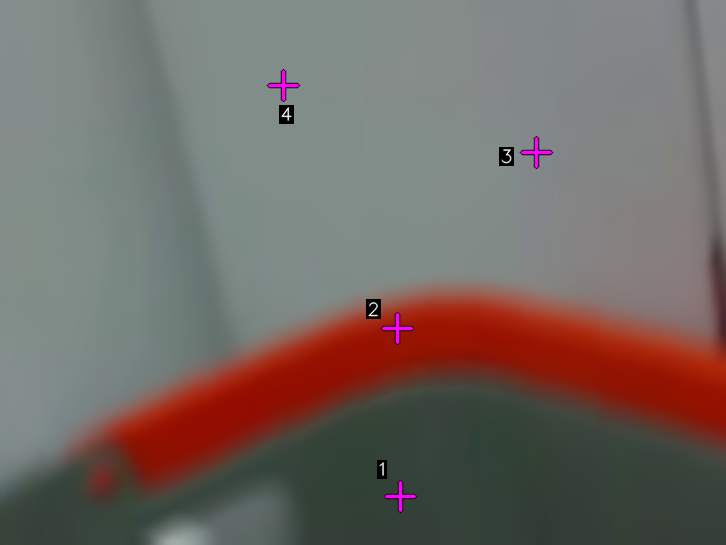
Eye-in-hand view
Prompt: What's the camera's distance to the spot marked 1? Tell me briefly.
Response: Roughly 48.0 centimetres.

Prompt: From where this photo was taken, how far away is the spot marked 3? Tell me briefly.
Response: 51.9 centimetres.

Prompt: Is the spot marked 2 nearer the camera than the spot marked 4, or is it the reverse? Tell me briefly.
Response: That would be the spot marked 2.

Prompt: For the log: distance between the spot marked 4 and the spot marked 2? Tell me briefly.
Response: Roughly 22.2 centimetres in a straight line.

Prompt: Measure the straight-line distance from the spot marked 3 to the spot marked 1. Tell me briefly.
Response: Roughly 12.8 centimetres in a straight line.

